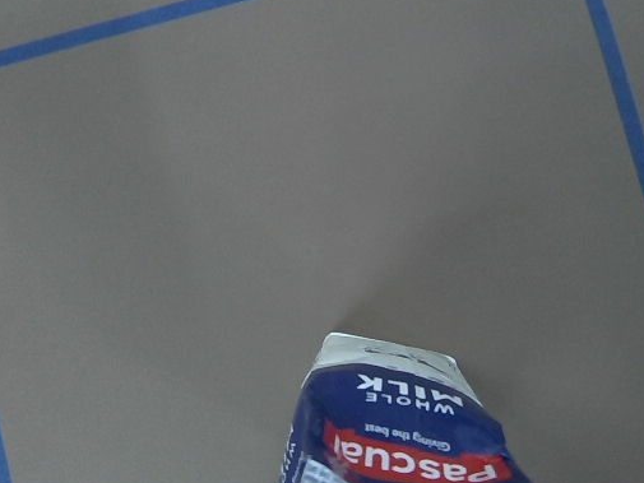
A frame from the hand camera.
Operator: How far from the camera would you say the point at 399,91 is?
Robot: roughly 345 mm
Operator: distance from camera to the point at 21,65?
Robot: roughly 362 mm
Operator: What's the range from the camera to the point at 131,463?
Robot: roughly 350 mm
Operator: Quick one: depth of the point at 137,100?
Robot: roughly 357 mm
